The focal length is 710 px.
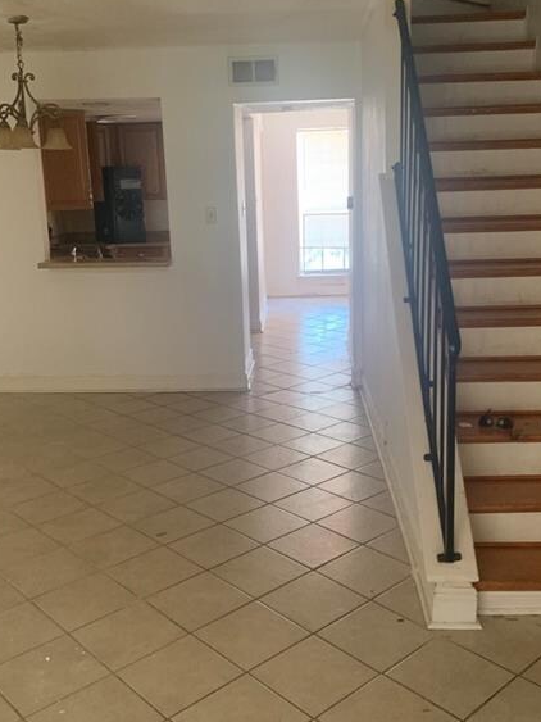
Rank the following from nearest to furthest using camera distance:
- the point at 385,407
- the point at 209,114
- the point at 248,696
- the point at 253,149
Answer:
the point at 248,696, the point at 385,407, the point at 209,114, the point at 253,149

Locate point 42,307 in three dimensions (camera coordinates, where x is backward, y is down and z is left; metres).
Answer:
(-5.12, -0.39, 1.63)

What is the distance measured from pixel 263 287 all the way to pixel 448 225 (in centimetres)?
398

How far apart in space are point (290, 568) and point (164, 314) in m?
2.72

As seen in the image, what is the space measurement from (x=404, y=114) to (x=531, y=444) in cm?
155

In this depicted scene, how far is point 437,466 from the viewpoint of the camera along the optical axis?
95.1 inches

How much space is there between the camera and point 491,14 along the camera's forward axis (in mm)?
4191

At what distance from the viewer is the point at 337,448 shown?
3916 mm

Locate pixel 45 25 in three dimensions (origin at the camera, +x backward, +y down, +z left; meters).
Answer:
(-3.90, -1.84, 1.23)

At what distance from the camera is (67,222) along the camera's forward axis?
733 centimetres

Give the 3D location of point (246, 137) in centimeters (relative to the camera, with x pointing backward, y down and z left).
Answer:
(-609, -192, 20)

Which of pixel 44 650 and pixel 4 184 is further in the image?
pixel 4 184

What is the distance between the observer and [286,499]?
10.8 feet

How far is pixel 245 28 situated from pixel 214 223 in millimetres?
1275

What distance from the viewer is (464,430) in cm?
270

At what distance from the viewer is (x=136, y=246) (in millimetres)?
7083

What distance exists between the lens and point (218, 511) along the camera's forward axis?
3.22 m

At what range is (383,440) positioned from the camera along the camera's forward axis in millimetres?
3660

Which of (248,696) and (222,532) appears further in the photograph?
(222,532)

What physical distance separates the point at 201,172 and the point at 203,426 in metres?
1.73

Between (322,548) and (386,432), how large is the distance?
35.0 inches

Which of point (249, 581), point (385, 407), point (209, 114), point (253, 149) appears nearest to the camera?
point (249, 581)

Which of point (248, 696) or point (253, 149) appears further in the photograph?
point (253, 149)
